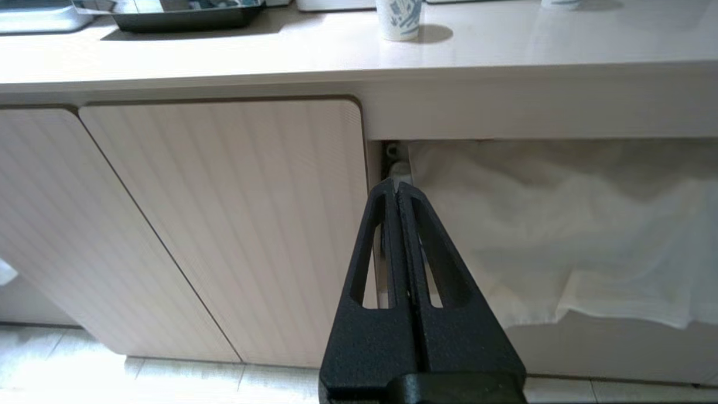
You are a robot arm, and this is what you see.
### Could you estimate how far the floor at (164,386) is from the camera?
111.4 centimeters

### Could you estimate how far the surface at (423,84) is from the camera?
47.4 centimeters

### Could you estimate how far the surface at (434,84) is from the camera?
47.3 centimeters

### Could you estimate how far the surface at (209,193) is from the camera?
63.1 centimeters

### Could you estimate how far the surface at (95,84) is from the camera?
51.6 centimeters

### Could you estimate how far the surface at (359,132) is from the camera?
52.1 centimeters

